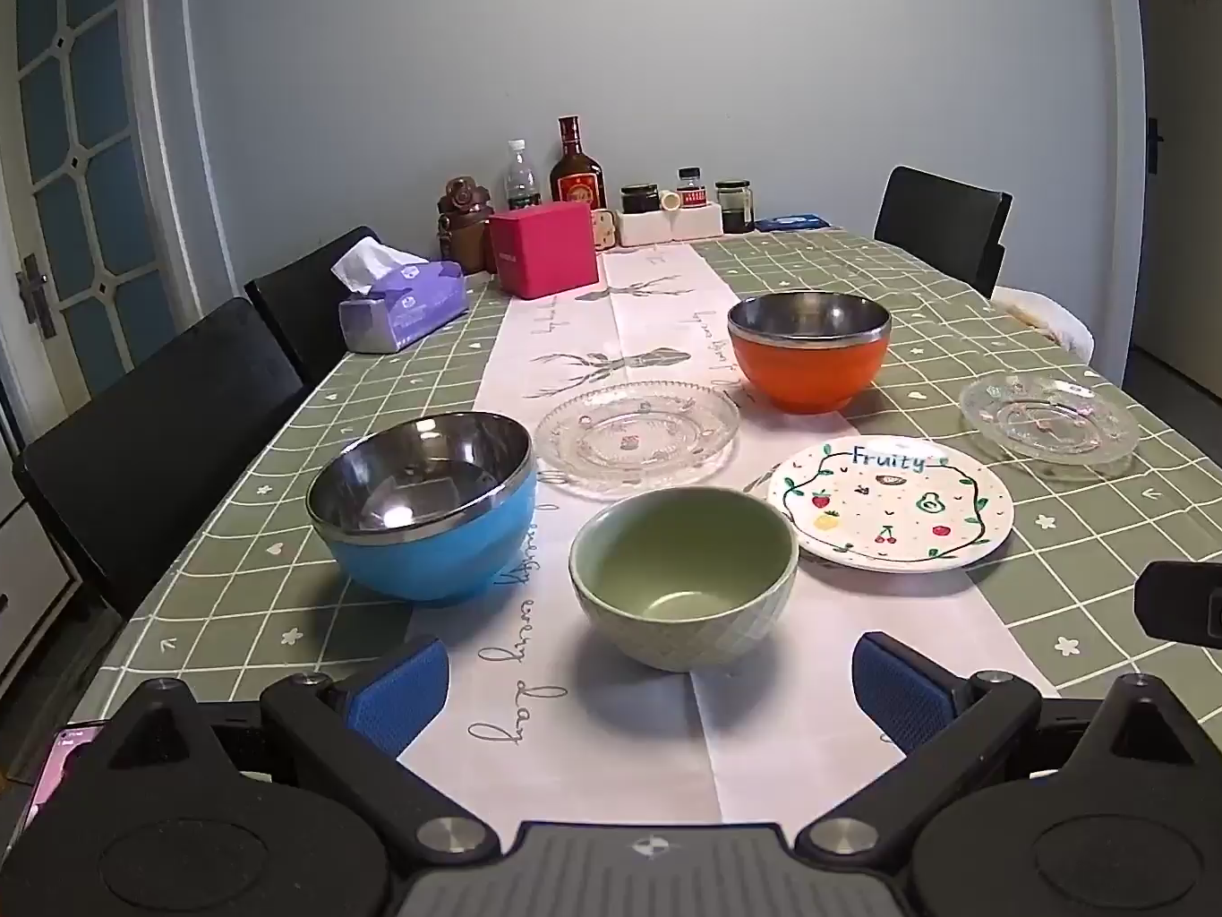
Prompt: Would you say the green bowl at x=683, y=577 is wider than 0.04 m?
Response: yes

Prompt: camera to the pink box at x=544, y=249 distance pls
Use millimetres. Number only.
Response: 890

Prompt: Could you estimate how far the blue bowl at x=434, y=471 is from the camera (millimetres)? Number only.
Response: 384

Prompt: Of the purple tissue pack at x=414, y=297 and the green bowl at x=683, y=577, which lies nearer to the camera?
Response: green bowl

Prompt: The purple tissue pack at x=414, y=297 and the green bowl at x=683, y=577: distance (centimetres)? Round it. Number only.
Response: 62

